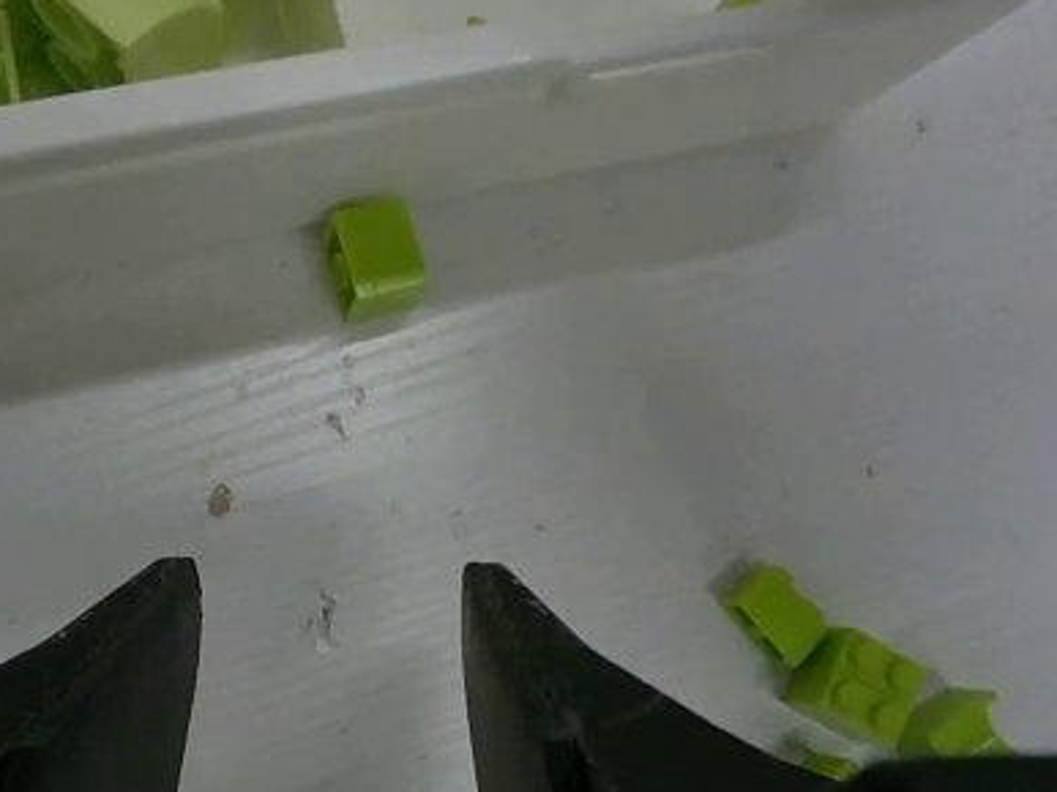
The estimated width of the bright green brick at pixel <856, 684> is 19 mm.
